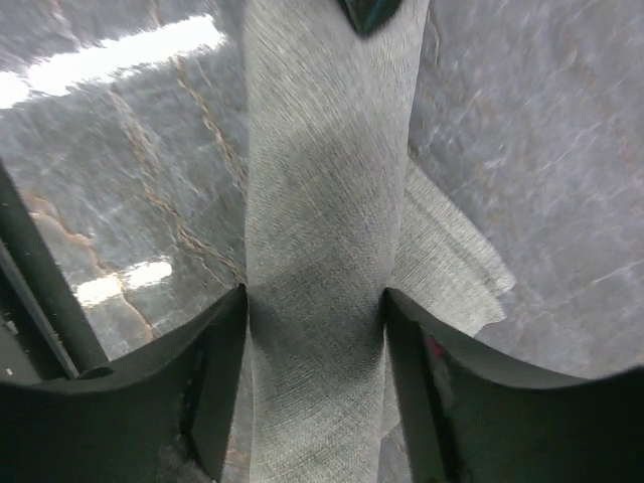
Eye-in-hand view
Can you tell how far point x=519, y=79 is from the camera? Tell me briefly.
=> Looks like 16.2 cm.
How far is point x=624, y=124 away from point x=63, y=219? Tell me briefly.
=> Just about 23.9 cm.
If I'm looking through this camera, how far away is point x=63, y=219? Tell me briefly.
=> It's roughly 13.8 cm from the lens.
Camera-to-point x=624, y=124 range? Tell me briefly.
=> That's 17.9 cm.
